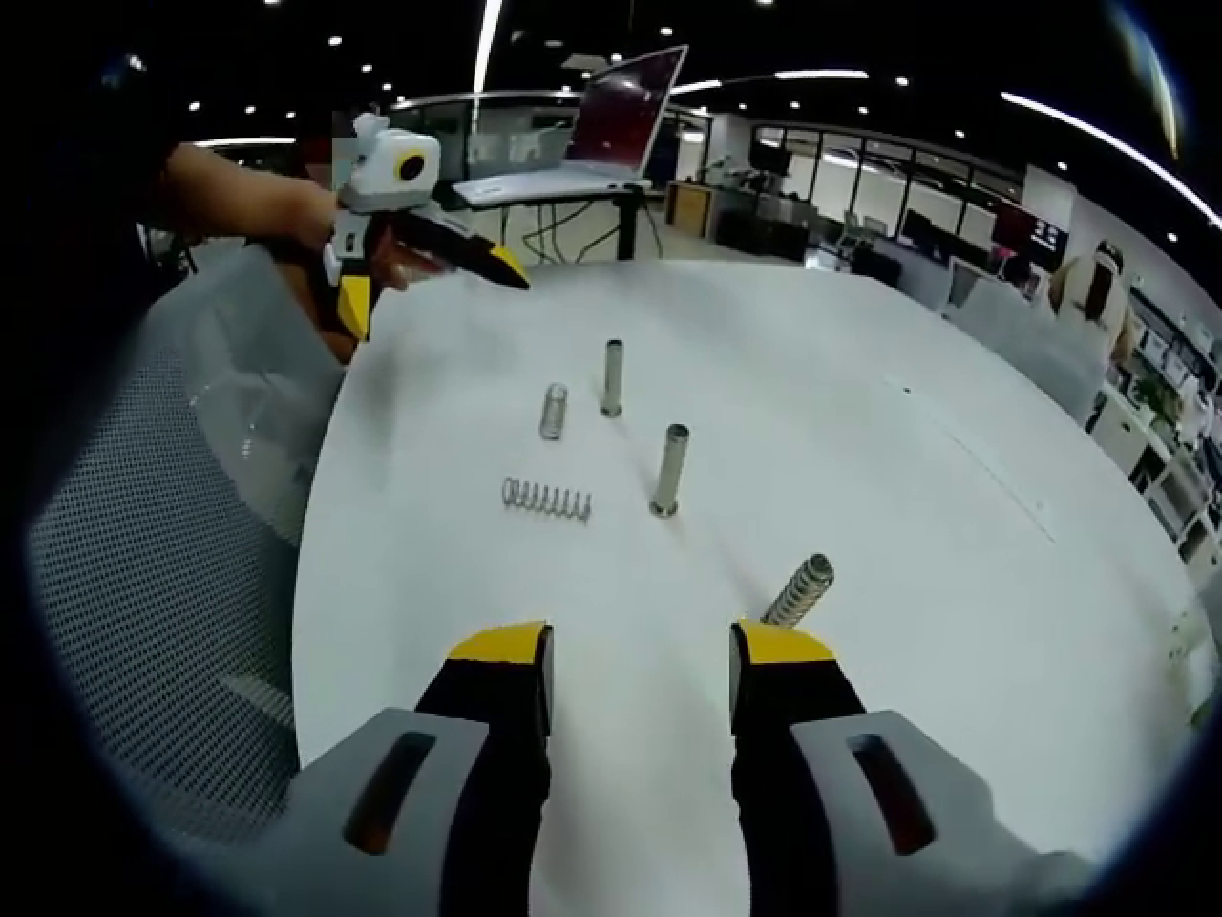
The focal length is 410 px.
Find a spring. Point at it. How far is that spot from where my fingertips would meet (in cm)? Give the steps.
Where the fingertips would meet: pixel (637, 639), depth ≈ 12.5 cm
Spring: pixel (524, 495), depth ≈ 23.3 cm
Forward = object depth − fingertip depth = 23.3 − 12.5 = 10.8 cm
Right of the fingertips ≈ -6.4 cm
Down from the fingertips ≈ -3.7 cm
Straight-line distance = √(forward² + right² + down²) = √(10.8² + (-6.4)² + (-3.7)²) = 13.1 cm
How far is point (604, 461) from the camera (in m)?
0.266
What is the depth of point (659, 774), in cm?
12.4
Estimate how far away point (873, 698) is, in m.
0.145
